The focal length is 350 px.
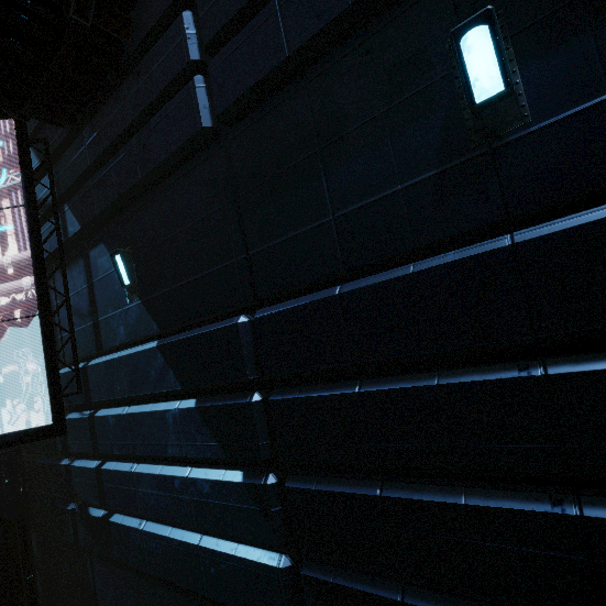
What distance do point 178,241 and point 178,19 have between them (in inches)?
113

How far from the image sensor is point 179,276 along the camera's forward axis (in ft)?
17.3

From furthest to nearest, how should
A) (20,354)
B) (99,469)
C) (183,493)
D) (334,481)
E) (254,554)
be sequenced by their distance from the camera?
(20,354) > (99,469) > (183,493) > (254,554) > (334,481)

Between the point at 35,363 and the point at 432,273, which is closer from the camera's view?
the point at 432,273

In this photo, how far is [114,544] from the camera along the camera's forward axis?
6.29m

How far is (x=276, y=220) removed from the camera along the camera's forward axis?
4.11m

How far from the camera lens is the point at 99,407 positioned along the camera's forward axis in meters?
6.97

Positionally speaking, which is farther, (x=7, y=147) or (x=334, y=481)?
(x=7, y=147)

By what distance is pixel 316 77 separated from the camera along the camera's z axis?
373 centimetres

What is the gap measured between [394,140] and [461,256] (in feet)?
4.29

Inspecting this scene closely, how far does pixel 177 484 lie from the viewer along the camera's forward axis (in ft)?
16.7

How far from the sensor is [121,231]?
626 centimetres

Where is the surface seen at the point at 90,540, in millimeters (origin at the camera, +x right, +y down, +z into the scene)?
(-4108, 4623, 6891)

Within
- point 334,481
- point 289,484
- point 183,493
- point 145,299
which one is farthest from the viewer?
point 145,299

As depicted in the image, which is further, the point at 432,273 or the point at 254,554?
the point at 254,554

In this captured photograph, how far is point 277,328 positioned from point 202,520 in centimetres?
301

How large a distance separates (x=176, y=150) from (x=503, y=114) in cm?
398

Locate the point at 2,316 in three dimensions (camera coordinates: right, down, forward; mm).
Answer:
(-6919, 322, 8416)

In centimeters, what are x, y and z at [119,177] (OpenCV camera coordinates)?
(-293, -200, 582)

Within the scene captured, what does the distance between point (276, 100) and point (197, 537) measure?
5771 mm

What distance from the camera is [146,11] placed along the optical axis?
522cm

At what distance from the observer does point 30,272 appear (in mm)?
8480

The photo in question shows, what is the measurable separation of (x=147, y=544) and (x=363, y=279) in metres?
5.59
